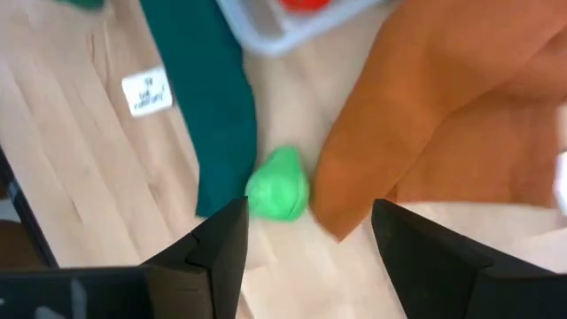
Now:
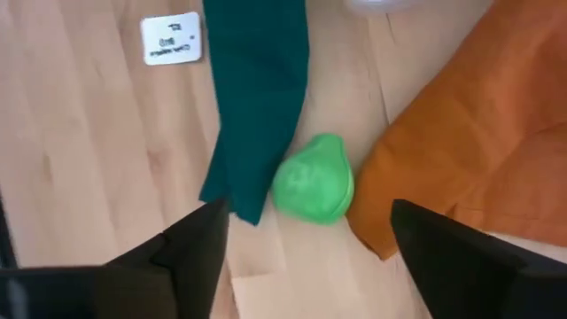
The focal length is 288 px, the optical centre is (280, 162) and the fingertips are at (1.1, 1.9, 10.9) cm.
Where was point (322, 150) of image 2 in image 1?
[278, 163]
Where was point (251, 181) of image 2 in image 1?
[229, 197]
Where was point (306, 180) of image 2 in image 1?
[266, 191]
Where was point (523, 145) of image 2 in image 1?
[437, 129]
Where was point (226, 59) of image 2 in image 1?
[190, 105]
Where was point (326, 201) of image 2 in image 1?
[286, 203]
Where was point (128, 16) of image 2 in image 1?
[110, 80]
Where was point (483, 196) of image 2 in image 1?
[418, 174]
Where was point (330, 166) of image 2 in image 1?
[284, 175]
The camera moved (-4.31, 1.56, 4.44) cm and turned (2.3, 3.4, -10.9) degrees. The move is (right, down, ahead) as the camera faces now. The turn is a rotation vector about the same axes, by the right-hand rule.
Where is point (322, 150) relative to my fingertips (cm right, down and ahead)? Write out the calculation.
Match in image 1: (278, 163)
Lens distortion: small
Without the rotation = (278, 163) rotated by (-2.3, -3.4, 10.9) degrees = (260, 172)
Shift in x = 260 - 322 = -62 px
Pixels from centre = 260 - 280 = -20 px
Depth = (focal length · move right - pixels from centre · move ahead) / shift = (288 · (-4.31) - (-20) · 4.44) / (-62) = (-1241.28 - (-88.8)) / (-62) = -1152.48 / (-62) = 18.6 cm
Right of the camera = (x - centre x) · depth / focal length = (322 - 280) · 18.6 / 288 = 2.7 cm
Down from the camera = (y - centre y) · depth / focal length = (150 - 162) · 18.6 / 288 = -0.8 cm
Offset = (right, down, depth) - fingertips = (2.7, -0.8, 18.6) - (1.1, 1.9, 10.9) = (1.6, -2.7, 7.7) cm
If I closed now, would that point be between the fingertips? no
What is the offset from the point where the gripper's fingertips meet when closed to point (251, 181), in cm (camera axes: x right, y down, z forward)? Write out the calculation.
Match in image 1: (229, 197)
Lens distortion: small
Without the rotation = (229, 197) rotated by (-2.3, -3.4, 10.9) degrees = (204, 197)
Shift in x = 204 - 251 = -47 px
Pixels from centre = 204 - 280 = -76 px
Depth = (focal length · move right - pixels from centre · move ahead) / shift = (288 · (-4.31) - (-76) · 4.44) / (-47) = (-1241.28 - (-337.44)) / (-47) = -903.84 / (-47) = 19.2 cm
Right of the camera = (x - centre x) · depth / focal length = (251 - 280) · 19.2 / 288 = -1.9 cm
Down from the camera = (y - centre y) · depth / focal length = (181 - 162) · 19.2 / 288 = 1.3 cm
Offset = (right, down, depth) - fingertips = (-1.9, 1.3, 19.2) - (1.1, 1.9, 10.9) = (-3.0, -0.6, 8.3) cm
If I closed now, would that point be between the fingertips? no
